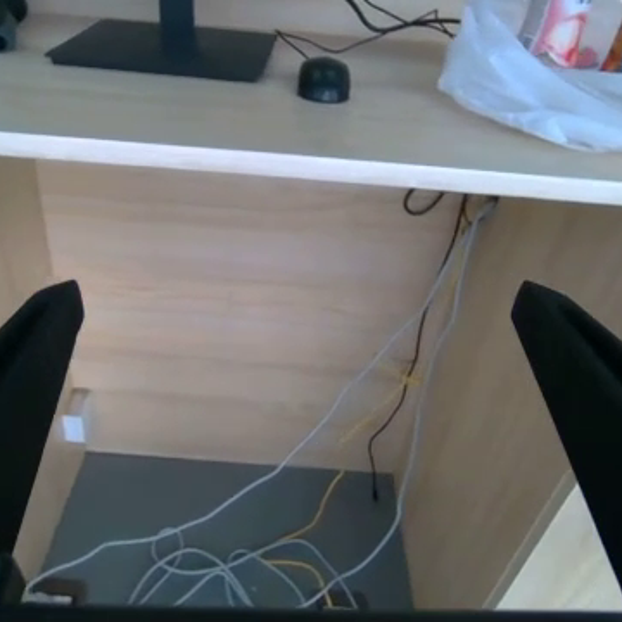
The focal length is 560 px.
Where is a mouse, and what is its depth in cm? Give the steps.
Pixel: (323, 71)
Edge pixels: (299, 80), (349, 80)
Apparent size = 349 − 299 = 50 px
Real size ≈ 4.7 cm
Depth = focal length × real size / apparent size = 560 × 4.7 / 50 = 52.6 cm
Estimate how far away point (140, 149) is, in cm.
40.0
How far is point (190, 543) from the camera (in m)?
1.164
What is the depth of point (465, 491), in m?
0.894
